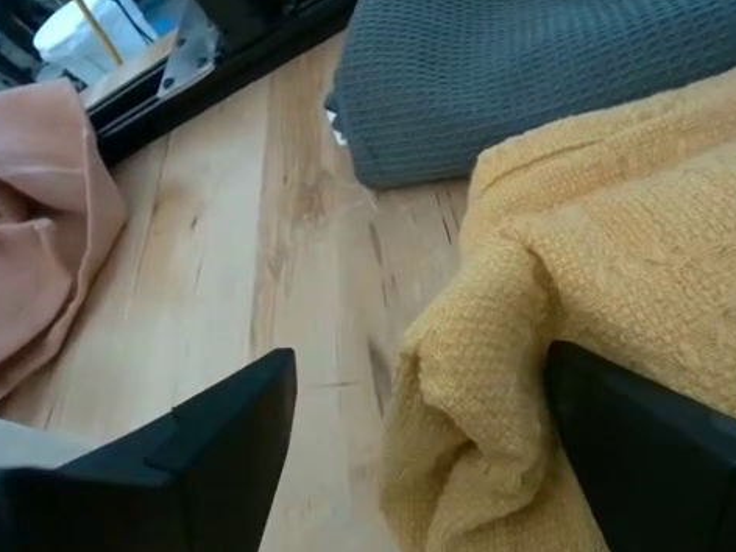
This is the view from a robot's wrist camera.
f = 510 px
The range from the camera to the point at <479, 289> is 102 millimetres.
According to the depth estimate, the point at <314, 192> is 251 millimetres from the camera.
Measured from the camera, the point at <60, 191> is 317 millimetres away.
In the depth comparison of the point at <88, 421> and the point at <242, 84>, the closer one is the point at <88, 421>.
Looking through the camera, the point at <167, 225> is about 305 millimetres away.
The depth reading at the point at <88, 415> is 249 millimetres.
